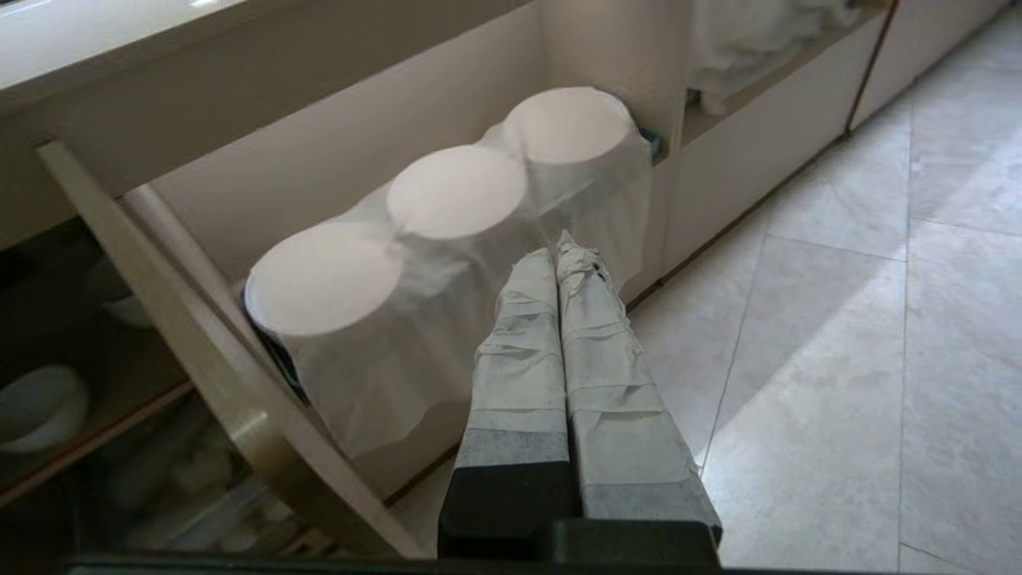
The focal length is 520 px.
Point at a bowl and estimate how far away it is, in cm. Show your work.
Pixel: (40, 407)
Endpoints: (45, 366), (45, 453)
Size in pixels = 453 - 366 = 87 px
True size ~ 11.7 cm
Distance from the camera = focal length * true size / size in pixels = 520 * 11.7 / 87 = 69.9 cm
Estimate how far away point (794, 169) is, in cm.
156.9
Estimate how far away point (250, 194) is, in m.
0.910
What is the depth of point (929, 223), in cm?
141.9
